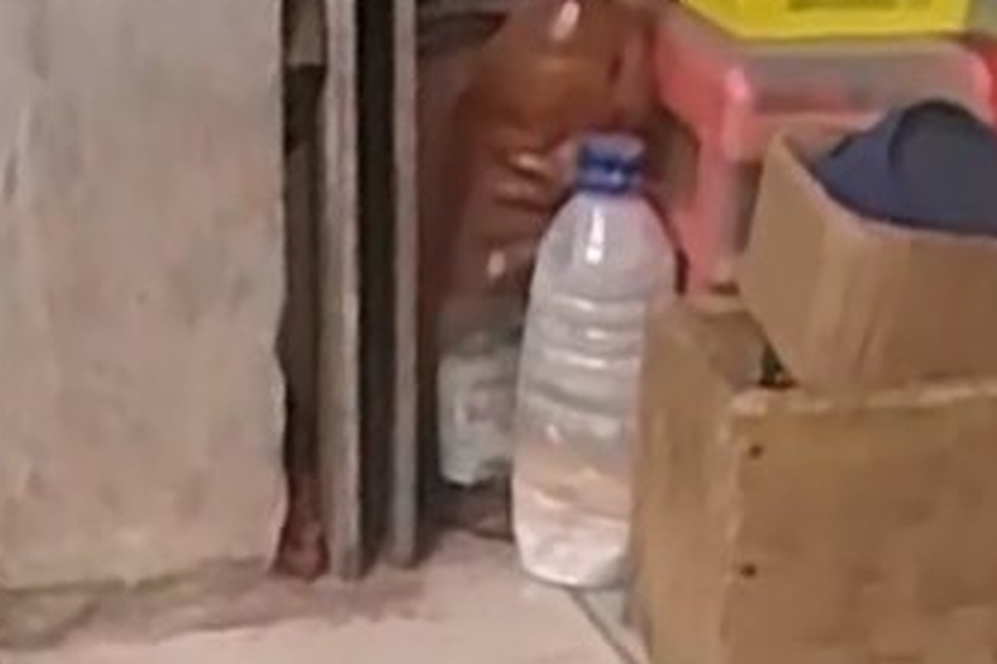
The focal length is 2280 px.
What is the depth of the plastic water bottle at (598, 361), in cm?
112.0
